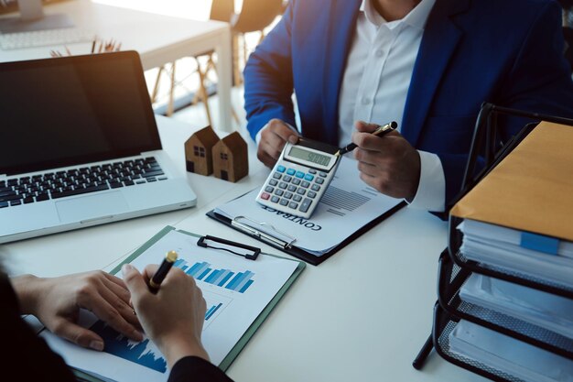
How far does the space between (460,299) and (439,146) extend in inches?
27.5

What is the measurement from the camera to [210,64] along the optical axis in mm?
3559

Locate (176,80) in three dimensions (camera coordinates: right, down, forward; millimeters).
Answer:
(-862, -865, 4074)

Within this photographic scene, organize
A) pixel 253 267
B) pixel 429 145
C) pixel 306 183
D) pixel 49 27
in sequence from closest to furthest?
pixel 253 267, pixel 306 183, pixel 429 145, pixel 49 27

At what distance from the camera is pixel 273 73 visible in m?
1.54

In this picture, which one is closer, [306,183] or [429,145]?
[306,183]

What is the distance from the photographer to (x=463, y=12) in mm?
1233

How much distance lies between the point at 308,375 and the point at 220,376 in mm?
141

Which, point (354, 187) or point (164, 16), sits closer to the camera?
point (354, 187)

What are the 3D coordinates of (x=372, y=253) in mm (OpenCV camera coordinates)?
(158, 114, 956)

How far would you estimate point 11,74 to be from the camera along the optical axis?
106 centimetres

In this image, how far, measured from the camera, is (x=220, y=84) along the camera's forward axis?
2525 mm

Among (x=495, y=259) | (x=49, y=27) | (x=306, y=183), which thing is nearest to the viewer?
(x=495, y=259)

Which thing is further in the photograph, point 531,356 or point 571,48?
point 571,48

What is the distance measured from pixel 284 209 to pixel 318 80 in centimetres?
52

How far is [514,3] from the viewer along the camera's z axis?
1197 mm

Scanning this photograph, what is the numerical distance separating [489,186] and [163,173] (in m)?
0.74

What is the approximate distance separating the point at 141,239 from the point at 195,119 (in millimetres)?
2775

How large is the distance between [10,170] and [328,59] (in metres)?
0.82

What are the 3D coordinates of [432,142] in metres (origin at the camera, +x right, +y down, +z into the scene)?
(0.37, -0.12, 1.31)

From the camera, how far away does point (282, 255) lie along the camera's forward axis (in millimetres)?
938

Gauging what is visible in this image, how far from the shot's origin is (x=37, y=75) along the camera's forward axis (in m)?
1.08

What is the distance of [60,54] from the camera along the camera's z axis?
1.79 m
